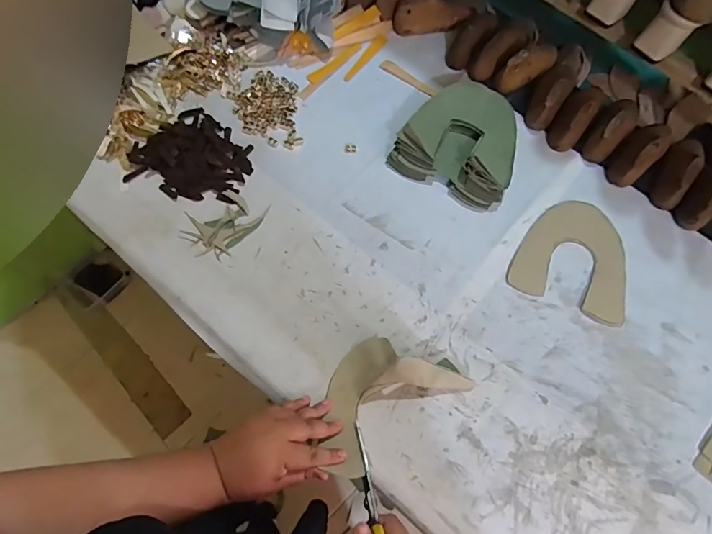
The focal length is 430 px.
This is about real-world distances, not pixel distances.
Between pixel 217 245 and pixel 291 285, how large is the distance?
0.117 meters

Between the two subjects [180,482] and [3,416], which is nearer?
[180,482]

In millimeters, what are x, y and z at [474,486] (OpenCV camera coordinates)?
(134, 251, 503)

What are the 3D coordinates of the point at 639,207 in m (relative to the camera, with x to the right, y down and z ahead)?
(0.421, -0.089, 0.668)

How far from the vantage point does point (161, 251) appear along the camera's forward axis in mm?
586

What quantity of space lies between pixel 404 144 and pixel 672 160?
0.398 metres

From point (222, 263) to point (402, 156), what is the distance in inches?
11.76

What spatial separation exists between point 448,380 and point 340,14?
0.614 meters

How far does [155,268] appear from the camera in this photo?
1.897 feet

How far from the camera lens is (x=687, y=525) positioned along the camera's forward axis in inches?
19.91

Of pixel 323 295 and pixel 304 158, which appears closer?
pixel 323 295

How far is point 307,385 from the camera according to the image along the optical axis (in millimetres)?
534

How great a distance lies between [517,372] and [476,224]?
0.211m

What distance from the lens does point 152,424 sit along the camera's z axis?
47.30 inches

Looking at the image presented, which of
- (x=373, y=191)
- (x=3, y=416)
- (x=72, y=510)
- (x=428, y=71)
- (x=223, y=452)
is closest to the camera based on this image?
(x=72, y=510)

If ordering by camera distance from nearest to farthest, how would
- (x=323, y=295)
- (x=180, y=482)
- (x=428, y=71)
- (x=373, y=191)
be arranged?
(x=180, y=482), (x=323, y=295), (x=373, y=191), (x=428, y=71)

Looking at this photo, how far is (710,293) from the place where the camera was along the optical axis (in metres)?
0.618

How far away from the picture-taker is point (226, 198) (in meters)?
0.620

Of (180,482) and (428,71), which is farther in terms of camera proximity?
(428,71)

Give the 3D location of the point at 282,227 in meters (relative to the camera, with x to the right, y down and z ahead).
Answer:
(-0.105, -0.057, 0.613)

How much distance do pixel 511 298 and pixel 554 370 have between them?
10.4 cm

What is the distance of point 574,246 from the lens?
2.070 ft

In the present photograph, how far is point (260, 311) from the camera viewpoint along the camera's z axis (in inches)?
22.18
